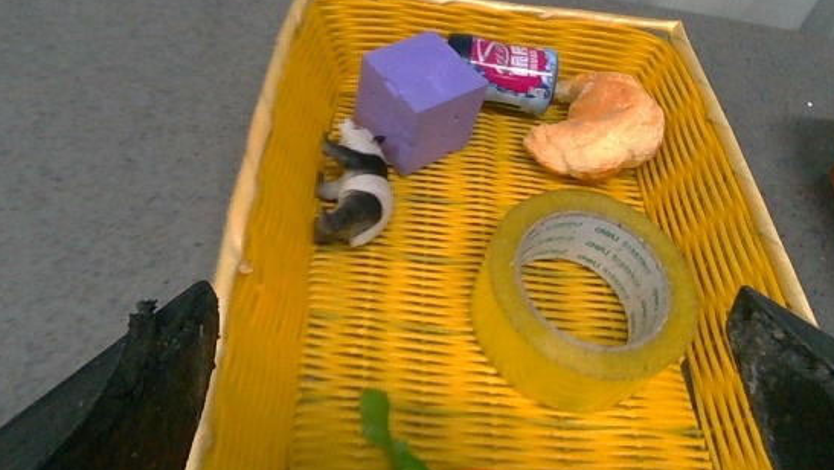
1. What is the fingertip distance to the tape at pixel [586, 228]?
Looks like 25.8 cm.
2. Does the yellow basket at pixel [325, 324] lie closer than 40 cm to the tips of the claw?
yes
